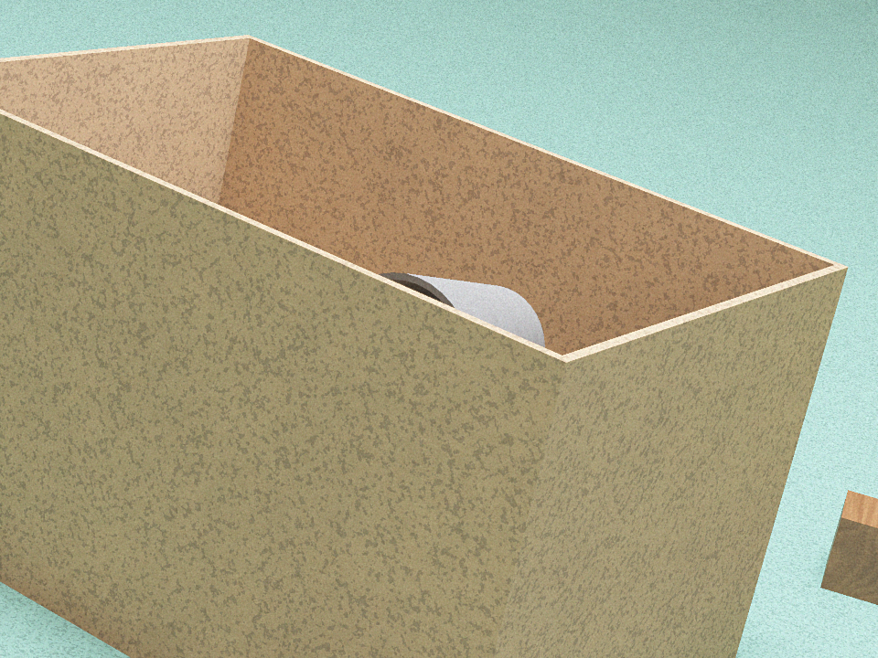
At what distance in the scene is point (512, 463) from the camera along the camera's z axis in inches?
35.49

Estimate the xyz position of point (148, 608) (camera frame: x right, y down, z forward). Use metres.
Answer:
(-0.132, 0.127, 1.029)

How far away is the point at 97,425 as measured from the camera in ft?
3.373

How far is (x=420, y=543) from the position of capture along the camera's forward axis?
93.4 centimetres

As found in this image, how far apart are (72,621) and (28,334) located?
0.136 metres

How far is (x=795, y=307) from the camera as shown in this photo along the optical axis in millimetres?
1052

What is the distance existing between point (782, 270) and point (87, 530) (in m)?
0.355

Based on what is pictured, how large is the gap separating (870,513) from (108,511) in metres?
0.463

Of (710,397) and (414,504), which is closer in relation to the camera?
(414,504)

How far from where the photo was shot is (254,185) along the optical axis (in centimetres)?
128.3

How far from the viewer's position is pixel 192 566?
100.9 centimetres

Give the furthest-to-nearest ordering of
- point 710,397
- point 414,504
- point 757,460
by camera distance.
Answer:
1. point 757,460
2. point 710,397
3. point 414,504

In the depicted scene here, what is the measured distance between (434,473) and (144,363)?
0.520 ft

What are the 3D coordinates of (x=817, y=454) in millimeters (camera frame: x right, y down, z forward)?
(245, 82, 1473)

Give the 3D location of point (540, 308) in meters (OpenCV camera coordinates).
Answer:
(0.053, -0.011, 1.187)

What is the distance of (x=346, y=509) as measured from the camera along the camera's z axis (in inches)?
37.55

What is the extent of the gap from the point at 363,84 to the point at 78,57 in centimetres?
16.0

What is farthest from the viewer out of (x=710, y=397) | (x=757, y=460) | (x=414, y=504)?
(x=757, y=460)

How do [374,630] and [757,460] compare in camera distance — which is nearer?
[374,630]

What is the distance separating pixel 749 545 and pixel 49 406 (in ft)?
1.139

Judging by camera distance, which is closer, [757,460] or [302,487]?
[302,487]

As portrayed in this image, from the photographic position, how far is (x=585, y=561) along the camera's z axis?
0.963 meters

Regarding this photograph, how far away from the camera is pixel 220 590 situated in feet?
3.287
